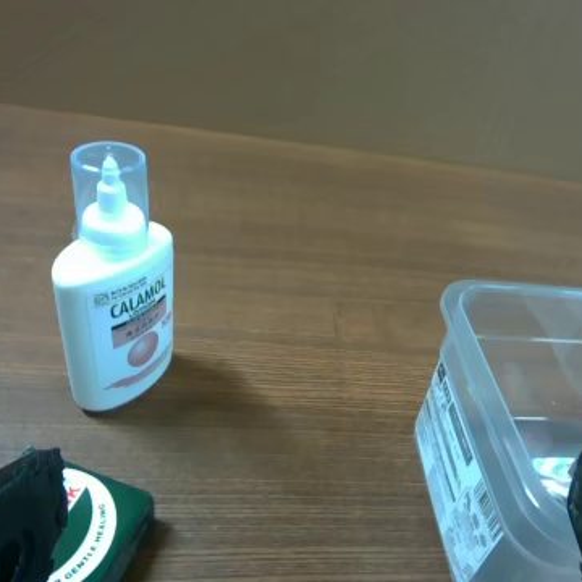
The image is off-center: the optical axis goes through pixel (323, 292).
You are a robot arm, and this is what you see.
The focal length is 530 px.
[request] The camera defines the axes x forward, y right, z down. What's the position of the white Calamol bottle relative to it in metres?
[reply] (0.229, -0.090, -0.011)
